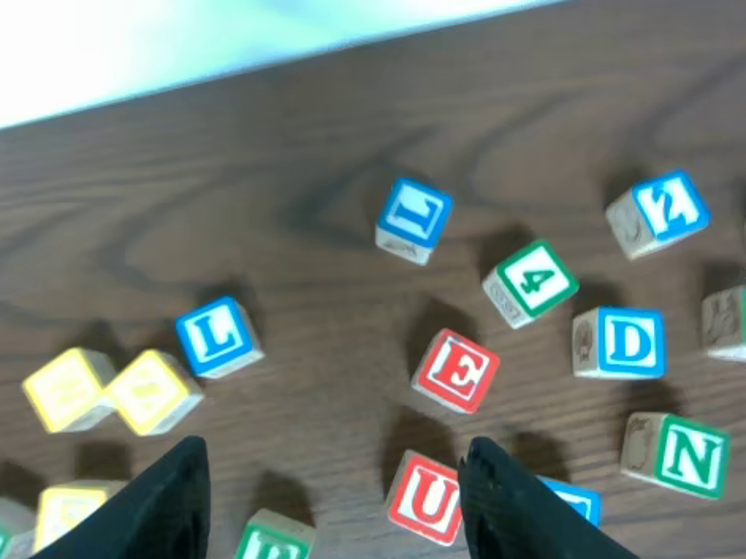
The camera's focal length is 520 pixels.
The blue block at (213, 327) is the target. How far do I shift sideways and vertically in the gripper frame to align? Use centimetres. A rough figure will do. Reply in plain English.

In the end effector's frame, pointing the fingers straight at the blue block at (213, 327) calls for a shift of 6 cm to the left and 6 cm down.

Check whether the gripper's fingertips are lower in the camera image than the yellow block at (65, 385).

Yes.

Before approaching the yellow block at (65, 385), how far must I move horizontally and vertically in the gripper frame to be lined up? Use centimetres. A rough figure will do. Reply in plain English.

The sideways and vertical offset from the gripper's axis to the yellow block at (65, 385) is 13 cm to the left and 8 cm down.

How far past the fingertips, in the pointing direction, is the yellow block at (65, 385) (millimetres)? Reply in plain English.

Depth-wise, along the approach, the yellow block at (65, 385) lies in front of the fingers by 128 mm.

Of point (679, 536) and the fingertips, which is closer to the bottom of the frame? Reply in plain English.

Point (679, 536) is nearer the bottom of the frame than the fingertips.

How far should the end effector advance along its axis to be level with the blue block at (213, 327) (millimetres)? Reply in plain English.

In the pointing direction, the distance still to close between the jaws and the blue block at (213, 327) is 143 mm.

